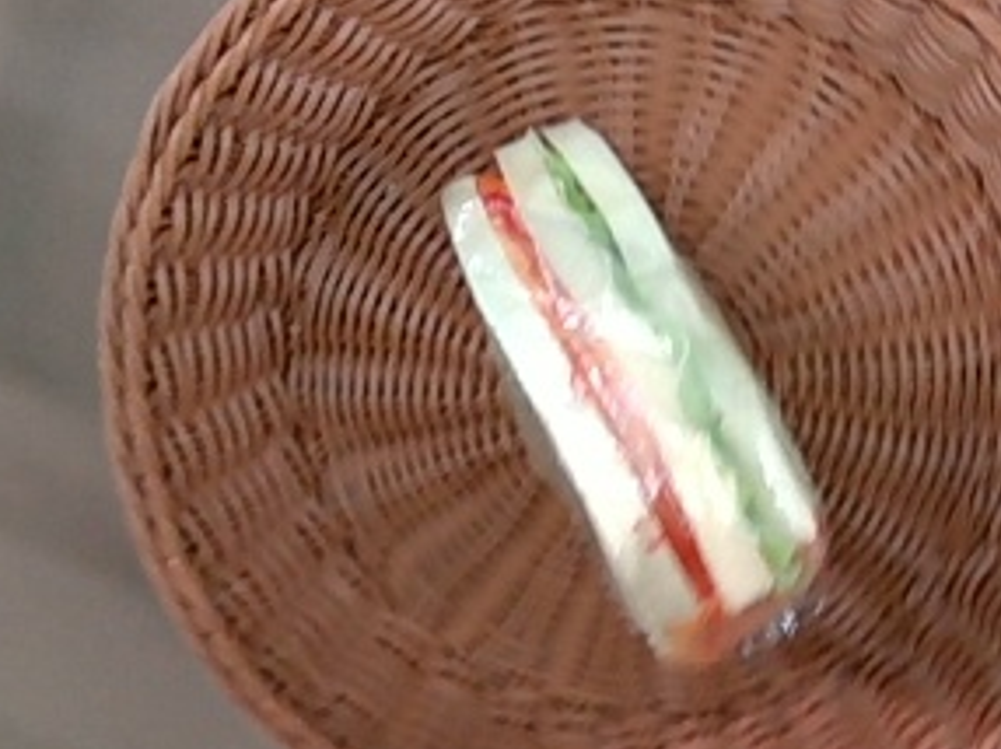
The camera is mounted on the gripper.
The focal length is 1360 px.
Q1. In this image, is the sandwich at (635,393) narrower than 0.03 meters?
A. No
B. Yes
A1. A. No

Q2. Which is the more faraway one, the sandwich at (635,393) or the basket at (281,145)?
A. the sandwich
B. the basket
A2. B. the basket

